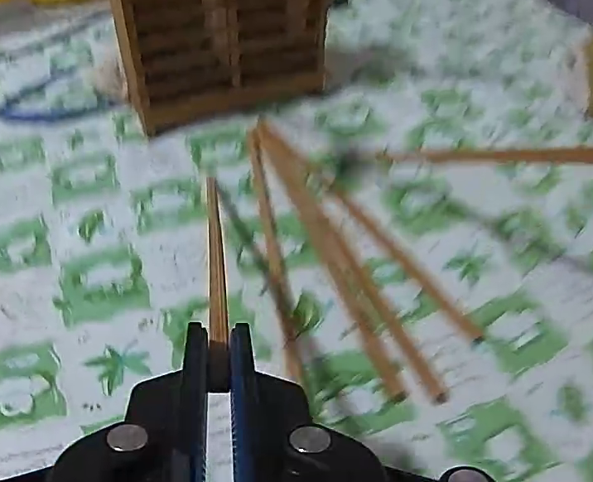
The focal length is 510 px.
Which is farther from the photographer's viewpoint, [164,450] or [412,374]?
[412,374]

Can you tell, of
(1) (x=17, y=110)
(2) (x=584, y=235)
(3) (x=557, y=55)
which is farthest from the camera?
(3) (x=557, y=55)

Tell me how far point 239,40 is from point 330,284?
179 mm

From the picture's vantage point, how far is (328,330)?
23.8 cm

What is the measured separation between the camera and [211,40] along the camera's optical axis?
0.32m

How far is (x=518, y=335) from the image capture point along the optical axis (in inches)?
9.34

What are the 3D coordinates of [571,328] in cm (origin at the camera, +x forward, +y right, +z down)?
(23.9, 14.6, 4.7)

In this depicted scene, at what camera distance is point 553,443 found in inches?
7.68

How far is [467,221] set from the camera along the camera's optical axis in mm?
292

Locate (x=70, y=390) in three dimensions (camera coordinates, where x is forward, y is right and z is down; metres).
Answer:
(0.204, -0.098, 0.068)

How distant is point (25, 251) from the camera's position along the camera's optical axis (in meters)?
0.26

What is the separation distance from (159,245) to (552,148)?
28.8cm

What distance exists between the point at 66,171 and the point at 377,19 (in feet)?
1.17

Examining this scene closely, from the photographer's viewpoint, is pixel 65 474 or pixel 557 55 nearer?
pixel 65 474

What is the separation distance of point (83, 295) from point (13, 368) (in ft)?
0.17

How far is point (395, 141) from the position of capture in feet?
1.13

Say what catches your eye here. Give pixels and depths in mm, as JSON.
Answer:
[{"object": "wooden holder", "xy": [225, 37], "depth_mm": 319}]

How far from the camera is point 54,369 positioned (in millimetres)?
210
